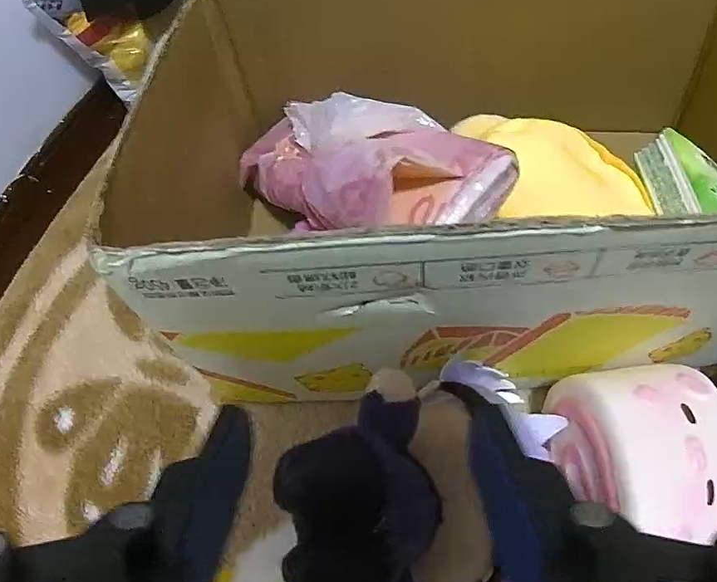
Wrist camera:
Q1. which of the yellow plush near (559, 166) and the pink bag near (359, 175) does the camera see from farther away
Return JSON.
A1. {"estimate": "yellow plush"}

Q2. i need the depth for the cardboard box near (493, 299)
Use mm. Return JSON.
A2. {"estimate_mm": 124}

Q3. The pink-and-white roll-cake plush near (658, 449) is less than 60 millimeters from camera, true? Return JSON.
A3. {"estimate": false}

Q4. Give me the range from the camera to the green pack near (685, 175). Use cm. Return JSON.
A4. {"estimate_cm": 17.5}

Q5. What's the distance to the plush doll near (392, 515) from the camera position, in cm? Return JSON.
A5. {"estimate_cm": 10.0}

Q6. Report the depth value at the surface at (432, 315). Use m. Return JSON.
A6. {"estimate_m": 0.132}

